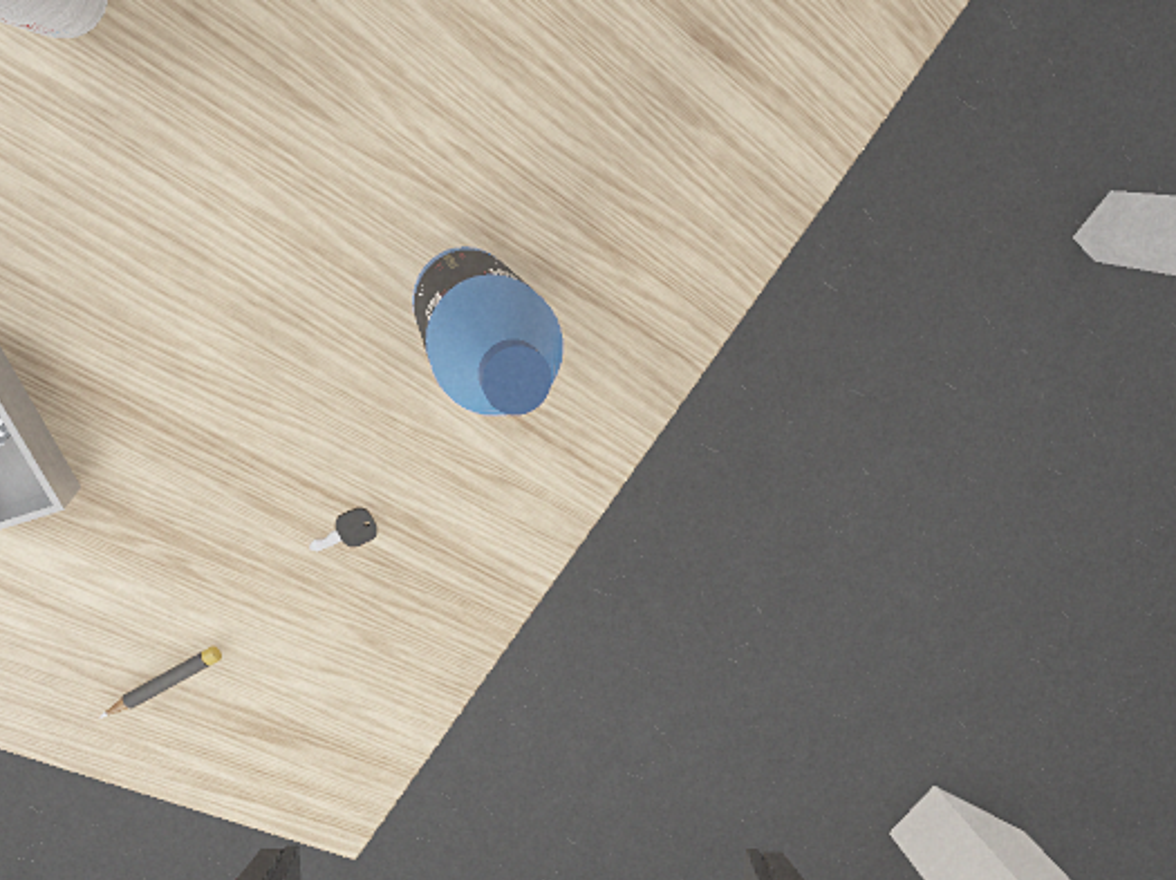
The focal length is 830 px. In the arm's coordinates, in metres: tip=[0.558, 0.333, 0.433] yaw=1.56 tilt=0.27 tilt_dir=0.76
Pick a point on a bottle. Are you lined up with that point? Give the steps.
Bottle: pixel (487, 332)
Spot straight below the gripper: (383, 257)
Error right in the picture ~ 0.040 m
Error up in the picture ~ -0.012 m
Picture right, in the arm's axes = (cos(yaw), sin(yaw)) = (cos(1.56), sin(1.56)) = (0.011, 1.000)
Picture up, in the arm's axes = (-sin(yaw), cos(yaw)) = (-1.000, 0.011)
Move = error right * picture right + error up * picture up = 0.040 * (0.011, 1.000) + (-0.012) * (-1.000, 0.011) = (0.012, 0.040) m
New position = tip + move = (0.558, 0.333) + (0.012, 0.040) = (0.570, 0.373) m
Distance to move = sqrt(0.012**2 + 0.040**2) = 0.042 m
Lined up (within 0.02 m)? 0.042 >= 0.02, so no
